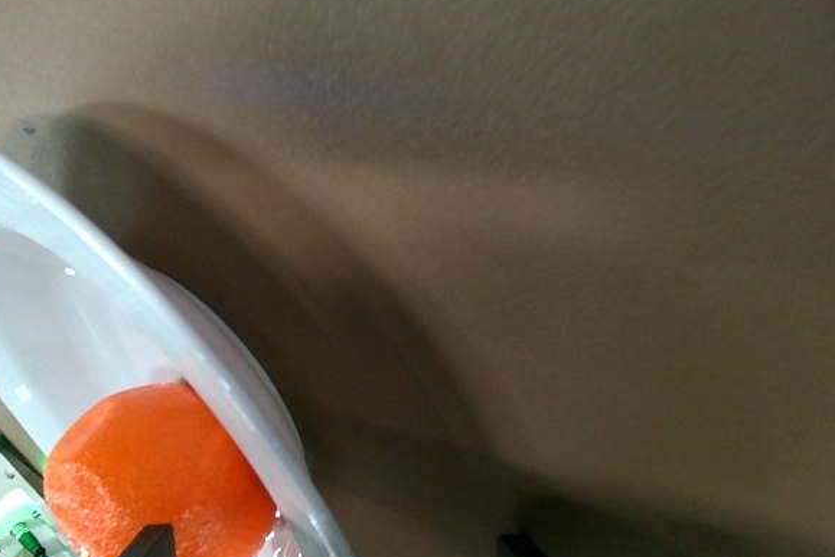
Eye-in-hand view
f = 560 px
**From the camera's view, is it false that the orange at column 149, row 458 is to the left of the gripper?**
No

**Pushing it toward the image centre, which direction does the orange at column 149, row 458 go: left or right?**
Right

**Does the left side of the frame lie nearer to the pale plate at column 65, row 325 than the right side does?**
Yes

